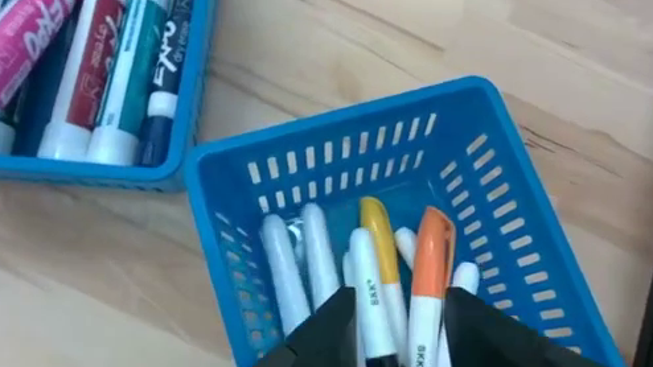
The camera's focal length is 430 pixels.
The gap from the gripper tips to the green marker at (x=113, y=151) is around 135 mm.
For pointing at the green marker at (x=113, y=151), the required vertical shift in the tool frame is up.
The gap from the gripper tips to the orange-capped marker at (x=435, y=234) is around 70 mm.
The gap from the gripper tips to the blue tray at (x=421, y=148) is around 92 mm.
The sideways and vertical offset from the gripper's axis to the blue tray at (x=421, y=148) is 15 mm right and 24 mm up.
